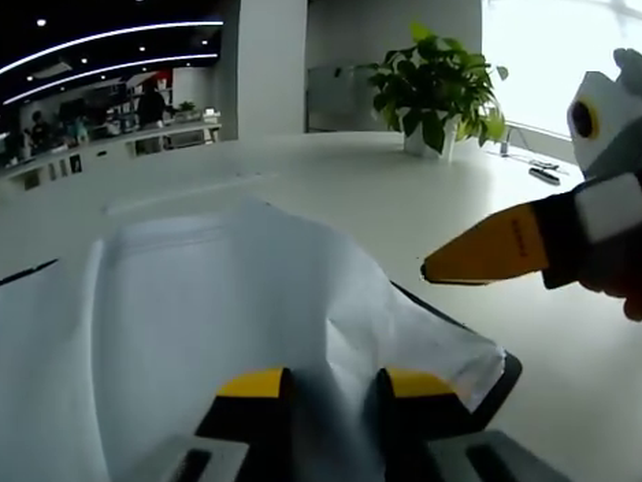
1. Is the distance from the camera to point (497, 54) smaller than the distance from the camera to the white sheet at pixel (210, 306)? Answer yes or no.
no
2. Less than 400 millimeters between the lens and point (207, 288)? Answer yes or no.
yes
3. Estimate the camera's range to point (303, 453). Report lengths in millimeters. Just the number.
84
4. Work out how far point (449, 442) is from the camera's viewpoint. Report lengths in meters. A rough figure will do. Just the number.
0.06
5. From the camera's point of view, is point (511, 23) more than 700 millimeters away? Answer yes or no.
yes
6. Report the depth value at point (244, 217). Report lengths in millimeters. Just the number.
291
